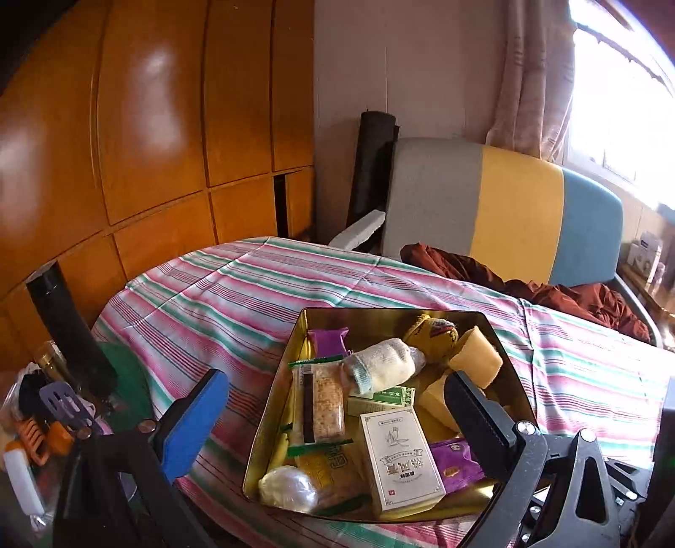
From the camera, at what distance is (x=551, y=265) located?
0.799 m

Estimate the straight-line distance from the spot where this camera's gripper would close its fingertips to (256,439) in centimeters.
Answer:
13.7

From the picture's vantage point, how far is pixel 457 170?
889mm

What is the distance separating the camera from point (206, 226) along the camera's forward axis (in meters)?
0.839

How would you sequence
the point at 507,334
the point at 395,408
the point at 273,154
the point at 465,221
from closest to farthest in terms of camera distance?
the point at 395,408 → the point at 507,334 → the point at 465,221 → the point at 273,154

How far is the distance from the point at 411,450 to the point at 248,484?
14.2cm

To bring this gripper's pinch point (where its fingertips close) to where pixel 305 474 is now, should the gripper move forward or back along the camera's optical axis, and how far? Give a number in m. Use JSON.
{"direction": "forward", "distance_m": 0.048}

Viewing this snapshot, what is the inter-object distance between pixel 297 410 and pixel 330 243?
0.605 metres

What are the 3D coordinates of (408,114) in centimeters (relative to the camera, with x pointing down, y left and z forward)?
(-90.1, -36.7, 103.8)

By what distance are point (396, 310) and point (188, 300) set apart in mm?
414

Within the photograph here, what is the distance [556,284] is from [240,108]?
4.860 feet

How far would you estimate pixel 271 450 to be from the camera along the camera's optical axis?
0.743 ft

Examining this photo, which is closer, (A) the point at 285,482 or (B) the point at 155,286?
(A) the point at 285,482

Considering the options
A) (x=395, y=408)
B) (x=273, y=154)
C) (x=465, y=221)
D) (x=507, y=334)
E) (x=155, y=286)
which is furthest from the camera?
(x=273, y=154)

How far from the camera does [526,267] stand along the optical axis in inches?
33.68

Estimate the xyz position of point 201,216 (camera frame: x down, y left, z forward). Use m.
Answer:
(-0.273, 0.472, 0.800)

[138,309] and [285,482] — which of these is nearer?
[285,482]

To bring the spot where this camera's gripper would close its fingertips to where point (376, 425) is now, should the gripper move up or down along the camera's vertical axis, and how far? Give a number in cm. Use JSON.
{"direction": "down", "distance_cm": 8.3}

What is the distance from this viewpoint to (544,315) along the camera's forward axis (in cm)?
41.8

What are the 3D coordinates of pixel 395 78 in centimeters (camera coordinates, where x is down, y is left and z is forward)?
(-110.3, -31.0, 95.9)

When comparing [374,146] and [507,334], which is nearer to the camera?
[507,334]

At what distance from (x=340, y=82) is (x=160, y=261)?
1260mm

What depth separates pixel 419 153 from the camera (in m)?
0.946

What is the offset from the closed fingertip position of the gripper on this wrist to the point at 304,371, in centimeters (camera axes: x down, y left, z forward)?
(5.0, 3.3, 14.5)

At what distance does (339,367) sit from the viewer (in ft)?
0.916

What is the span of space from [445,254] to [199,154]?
0.853 meters

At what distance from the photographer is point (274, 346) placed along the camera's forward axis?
38.6cm
